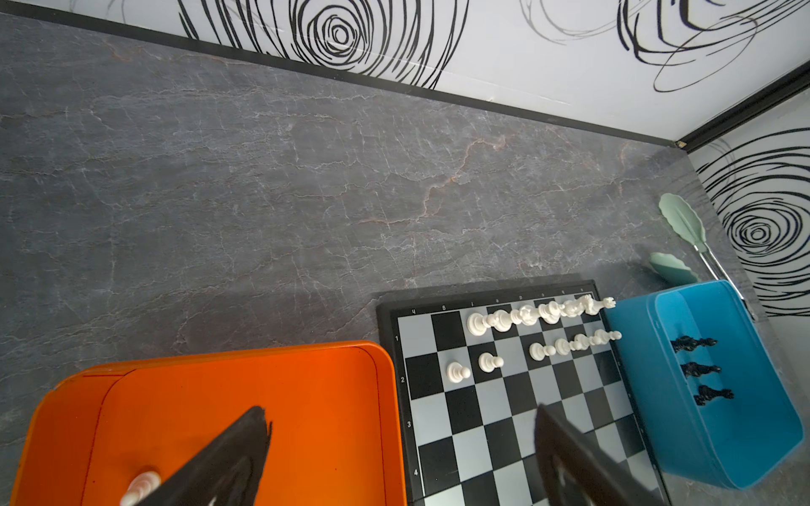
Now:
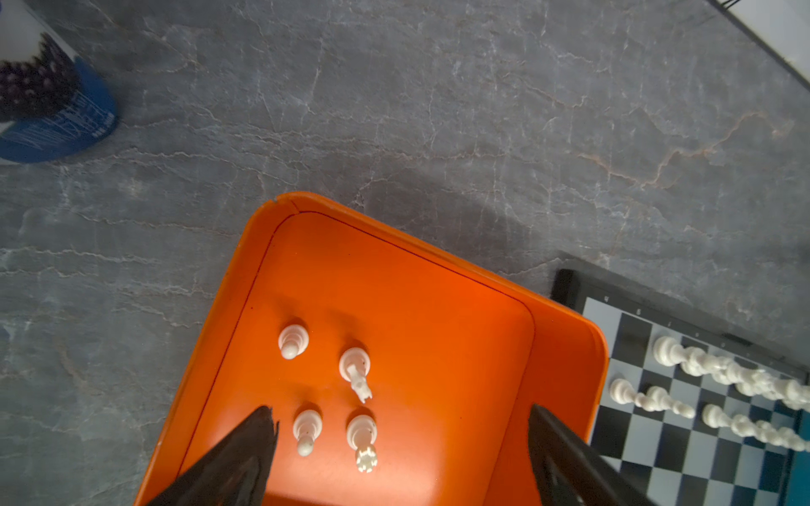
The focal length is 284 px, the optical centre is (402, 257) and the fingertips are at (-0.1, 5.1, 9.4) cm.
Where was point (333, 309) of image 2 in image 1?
[179, 440]
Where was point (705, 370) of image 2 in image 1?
[512, 322]
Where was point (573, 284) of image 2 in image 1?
[384, 314]
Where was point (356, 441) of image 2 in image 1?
out of view
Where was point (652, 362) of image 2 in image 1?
[471, 337]
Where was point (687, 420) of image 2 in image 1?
[521, 365]
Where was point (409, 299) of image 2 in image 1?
[250, 394]
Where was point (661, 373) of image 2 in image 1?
[483, 342]
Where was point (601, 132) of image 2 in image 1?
[369, 200]
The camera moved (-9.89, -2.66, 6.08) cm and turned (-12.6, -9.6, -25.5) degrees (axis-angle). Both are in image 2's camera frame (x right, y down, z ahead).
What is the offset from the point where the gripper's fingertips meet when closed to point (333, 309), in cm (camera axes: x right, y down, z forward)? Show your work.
Same point in image 1: (179, 440)
Lens distortion: small
Corrected for the turn = (179, 440) rotated by (12.6, 9.6, 25.5) degrees = (225, 268)
Shift in x = 225 - 333 = -108 px
Pixels from centre = 225 - 402 = -177 px
Depth = (focal length * move right - pixels from centre * move ahead) / shift = (284 * (-9.89) - (-177) * 6.08) / (-108) = (-2808.76 - (-1076.16)) / (-108) = -1732.6 / (-108) = 16.0 cm
Right of the camera = (x - centre x) * depth / focal length = (333 - 402) * 16.0 / 284 = -3.9 cm
Down from the camera = (y - centre y) * depth / focal length = (309 - 257) * 16.0 / 284 = 2.9 cm
Offset = (right, down, depth) - fingertips = (-3.9, 2.9, 16.0) - (-0.1, 5.1, 9.4) = (-3.8, -2.2, 6.6) cm
Between the fingers? no
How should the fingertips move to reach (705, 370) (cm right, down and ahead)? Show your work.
Same point in image 1: (512, 322)
Lens distortion: small
Corrected for the turn = (512, 322) rotated by (12.6, 9.6, 25.5) degrees = (536, 315)
Shift in x = 536 - 705 = -169 px
Pixels from centre = 536 - 402 = 134 px
Depth = (focal length * move right - pixels from centre * move ahead) / shift = (284 * (-9.89) - 134 * 6.08) / (-169) = (-2808.76 - 814.72) / (-169) = -3623.48 / (-169) = 21.4 cm
Right of the camera: about 23.0 cm
Down from the camera: about 8.0 cm
Offset = (right, down, depth) - fingertips = (23.0, 8.0, 21.4) - (-0.1, 5.1, 9.4) = (23.1, 2.9, 12.0) cm
Between the fingers? no
